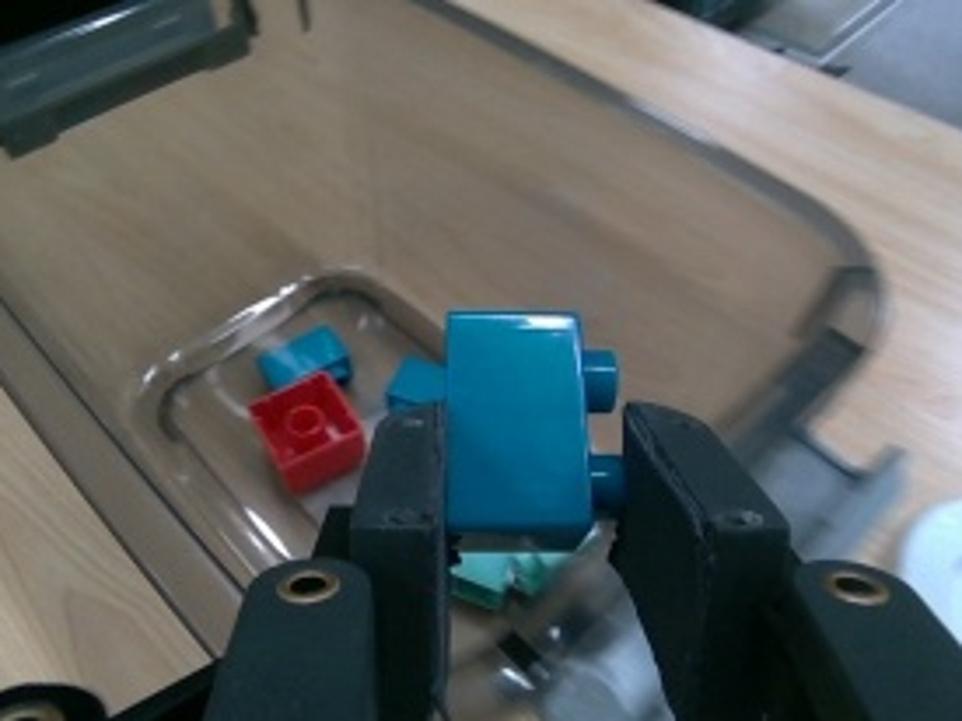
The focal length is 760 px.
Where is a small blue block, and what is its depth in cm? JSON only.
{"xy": [313, 355], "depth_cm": 29.1}
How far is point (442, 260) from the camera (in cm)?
30.7
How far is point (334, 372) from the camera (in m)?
0.292
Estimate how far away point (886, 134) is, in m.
0.408
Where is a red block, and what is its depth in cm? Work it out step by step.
Pixel: (309, 425)
Edge pixels: (287, 385), (334, 479)
Span in the image = √((334 - 287)² + (479 - 385)²) = 105 px
True span ≈ 3.8 cm
Distance from the camera = focal length × true span / span in the image = 760 × 3.8 / 105 = 27.5 cm
